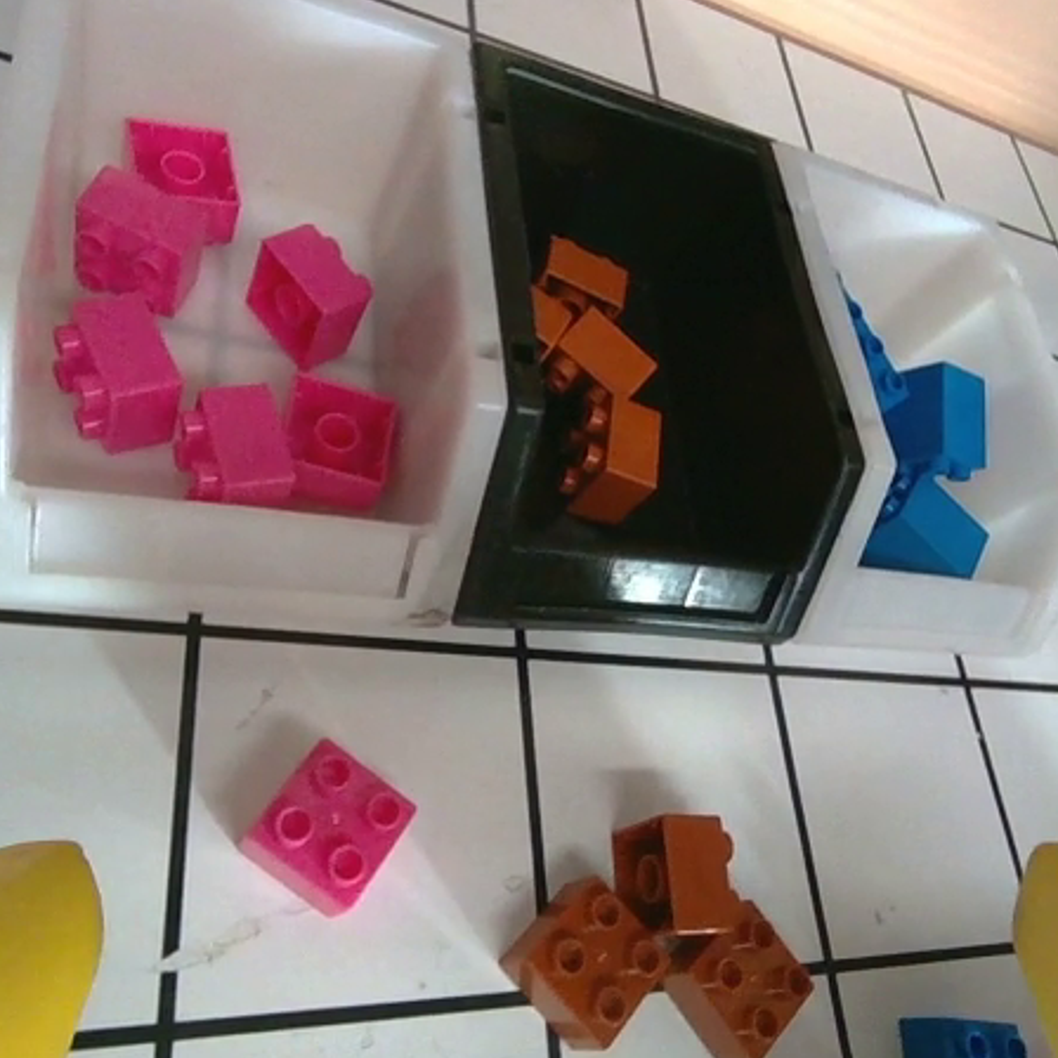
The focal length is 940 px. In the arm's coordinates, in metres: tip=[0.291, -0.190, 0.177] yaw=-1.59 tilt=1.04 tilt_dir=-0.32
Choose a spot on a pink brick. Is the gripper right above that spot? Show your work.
Pink brick: pixel (305, 296)
Going straight down, the gripper lands at: (239, 992)
Error right in the picture ≈ -0.016 m (as if seen from straight overhead; perspective puts the point's pixel right of the landing spot)
Error up in the picture ≈ 0.193 m
Picture right, in the arm's axes = (cos(yaw), sin(yaw)) = (cos(-1.59), sin(-1.59)) = (-0.019, -1.000)
Picture up, in the arm's axes = (-sin(yaw), cos(yaw)) = (1.000, -0.019)
Move = error right × picture right + error up × picture up = -0.016 × (-0.019, -1.000) + 0.193 × (1.000, -0.019) = (0.193, 0.012) m
Goal = tip + move = (0.291, -0.190) + (0.193, 0.012) = (0.484, -0.178) m
Length of the move = √(0.193² + 0.012²) = 0.193 m
Lined up (within 0.02 m)? 0.193 ≥ 0.02, so no
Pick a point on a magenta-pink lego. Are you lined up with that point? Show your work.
Magenta-pink lego: pixel (334, 825)
Going straight down, the gripper lands at: (239, 992)
Error right in the picture ≈ 0.013 m
Error up in the picture ≈ 0.038 m
Picture right, in the arm's axes = (cos(yaw), sin(yaw)) = (cos(-1.59), sin(-1.59)) = (-0.019, -1.000)
Picture up, in the arm's axes = (-sin(yaw), cos(yaw)) = (1.000, -0.019)
Move = error right × picture right + error up × picture up = 0.013 × (-0.019, -1.000) + 0.038 × (1.000, -0.019) = (0.038, -0.014) m
Goal = tip + move = (0.291, -0.190) + (0.038, -0.014) = (0.329, -0.204) m
Length of the move = √(0.038² + (-0.014)²) = 0.040 m
Lined up (within 0.02 m)? 0.040 ≥ 0.02, so no
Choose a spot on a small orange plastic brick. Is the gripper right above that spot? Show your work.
Small orange plastic brick: pixel (584, 962)
Going straight down, the gripper lands at: (239, 992)
Error right in the picture ≈ 0.081 m
Error up in the picture ≈ 0.009 m
Picture right, in the arm's axes = (cos(yaw), sin(yaw)) = (cos(-1.59), sin(-1.59)) = (-0.019, -1.000)
Picture up, in the arm's axes = (-sin(yaw), cos(yaw)) = (1.000, -0.019)
Move = error right × picture right + error up × picture up = 0.081 × (-0.019, -1.000) + 0.009 × (1.000, -0.019) = (0.007, -0.081) m
Goal = tip + move = (0.291, -0.190) + (0.007, -0.081) = (0.298, -0.271) m
Length of the move = √(0.007² + (-0.081)²) = 0.081 m
Lined up (within 0.02 m)? 0.081 ≥ 0.02, so no
